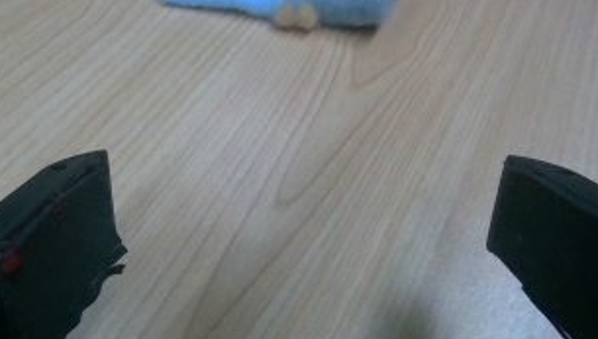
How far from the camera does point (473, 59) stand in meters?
0.18

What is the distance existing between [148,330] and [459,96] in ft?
0.44

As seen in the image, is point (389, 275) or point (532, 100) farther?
point (532, 100)

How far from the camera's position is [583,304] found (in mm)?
74

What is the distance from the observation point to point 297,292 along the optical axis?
121 mm

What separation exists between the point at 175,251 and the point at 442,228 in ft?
0.27

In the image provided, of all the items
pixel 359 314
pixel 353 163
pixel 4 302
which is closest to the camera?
pixel 4 302

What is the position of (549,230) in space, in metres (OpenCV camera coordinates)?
(0.045, 0.011, 0.080)

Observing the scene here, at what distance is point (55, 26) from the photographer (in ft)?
0.59

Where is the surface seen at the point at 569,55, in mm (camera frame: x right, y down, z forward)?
(108, -46, 179)

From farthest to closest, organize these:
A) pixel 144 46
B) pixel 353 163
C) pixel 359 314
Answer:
pixel 144 46
pixel 353 163
pixel 359 314

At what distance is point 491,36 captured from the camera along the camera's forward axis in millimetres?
184

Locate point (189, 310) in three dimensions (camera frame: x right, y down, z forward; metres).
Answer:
(-0.030, 0.039, 0.116)

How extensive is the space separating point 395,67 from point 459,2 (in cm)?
5.5

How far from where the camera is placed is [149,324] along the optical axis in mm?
114

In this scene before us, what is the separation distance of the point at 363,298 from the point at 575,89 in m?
0.12

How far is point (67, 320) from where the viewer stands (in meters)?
0.07

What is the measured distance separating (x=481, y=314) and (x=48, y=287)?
0.11 metres

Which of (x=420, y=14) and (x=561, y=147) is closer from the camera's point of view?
(x=561, y=147)

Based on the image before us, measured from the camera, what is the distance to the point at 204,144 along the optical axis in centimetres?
14.8

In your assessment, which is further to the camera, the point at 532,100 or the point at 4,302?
the point at 532,100

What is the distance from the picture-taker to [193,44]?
177mm

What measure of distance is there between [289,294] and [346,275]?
0.057 feet
